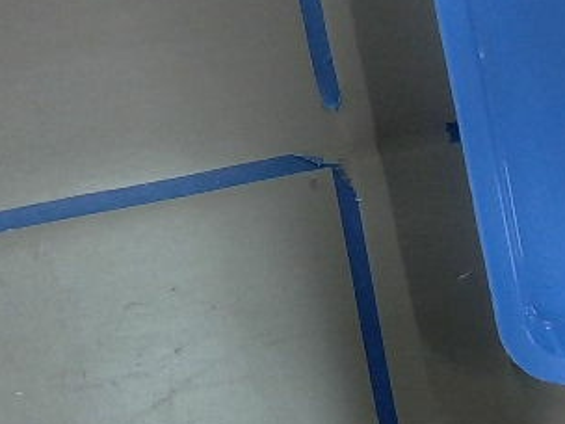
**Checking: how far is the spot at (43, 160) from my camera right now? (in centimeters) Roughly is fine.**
About 43 centimeters from the camera.

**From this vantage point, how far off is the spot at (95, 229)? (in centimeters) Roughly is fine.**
Roughly 44 centimeters.

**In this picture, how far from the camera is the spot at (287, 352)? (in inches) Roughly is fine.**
It's roughly 18 inches from the lens.

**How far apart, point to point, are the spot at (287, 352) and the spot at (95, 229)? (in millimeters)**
It's about 116 millimeters.

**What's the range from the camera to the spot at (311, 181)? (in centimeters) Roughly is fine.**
Approximately 44 centimeters.

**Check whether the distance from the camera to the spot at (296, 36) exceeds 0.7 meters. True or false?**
False

